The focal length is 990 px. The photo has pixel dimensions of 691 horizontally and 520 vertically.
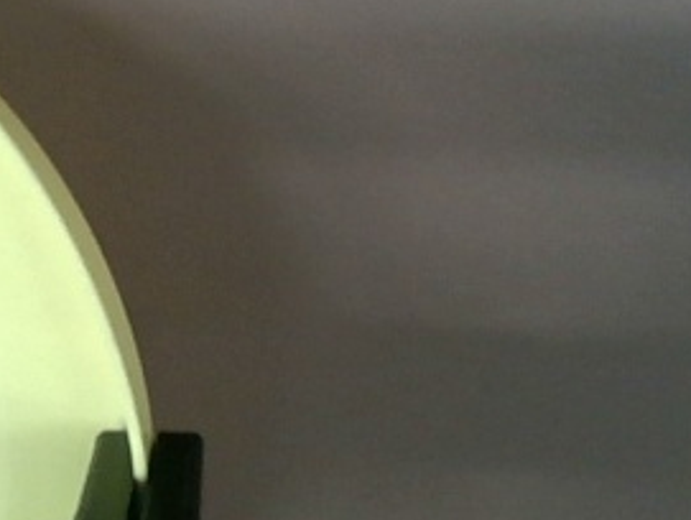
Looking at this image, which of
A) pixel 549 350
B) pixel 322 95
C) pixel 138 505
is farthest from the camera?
pixel 549 350

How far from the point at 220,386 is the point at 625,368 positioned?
98 millimetres

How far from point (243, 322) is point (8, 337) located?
0.071 m

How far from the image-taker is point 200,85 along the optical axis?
22.2 cm

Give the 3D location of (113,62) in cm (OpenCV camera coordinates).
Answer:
(-5.3, -4.5, 22.0)

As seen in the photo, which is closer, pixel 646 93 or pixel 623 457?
pixel 646 93

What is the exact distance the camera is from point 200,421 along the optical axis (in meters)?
0.250

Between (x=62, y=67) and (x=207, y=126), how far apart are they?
0.036 meters

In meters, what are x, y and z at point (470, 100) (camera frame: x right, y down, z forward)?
(0.028, -0.037, 0.228)

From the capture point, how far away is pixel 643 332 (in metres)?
0.250

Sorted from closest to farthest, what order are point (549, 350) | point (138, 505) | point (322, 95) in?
point (138, 505) < point (322, 95) < point (549, 350)

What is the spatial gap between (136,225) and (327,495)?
85 millimetres

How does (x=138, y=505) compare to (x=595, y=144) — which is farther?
(x=595, y=144)

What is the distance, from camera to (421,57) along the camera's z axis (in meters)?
0.224

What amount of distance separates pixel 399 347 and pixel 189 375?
0.051 metres

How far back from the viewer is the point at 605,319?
0.248 meters

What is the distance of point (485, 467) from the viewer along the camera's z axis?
0.851 feet

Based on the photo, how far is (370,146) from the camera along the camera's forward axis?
0.755 ft

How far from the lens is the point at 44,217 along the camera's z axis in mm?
172

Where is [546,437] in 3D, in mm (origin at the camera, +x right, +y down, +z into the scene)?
(48, 43, 257)

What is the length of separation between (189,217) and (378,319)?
0.170ft

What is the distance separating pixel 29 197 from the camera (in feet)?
0.561
